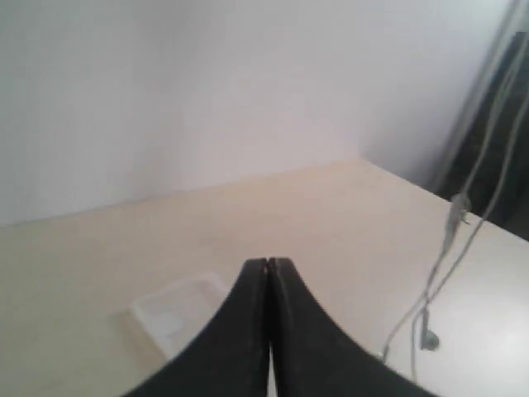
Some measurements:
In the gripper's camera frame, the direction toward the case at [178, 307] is down.
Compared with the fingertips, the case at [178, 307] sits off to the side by 105 mm left.
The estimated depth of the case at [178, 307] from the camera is 497 mm.
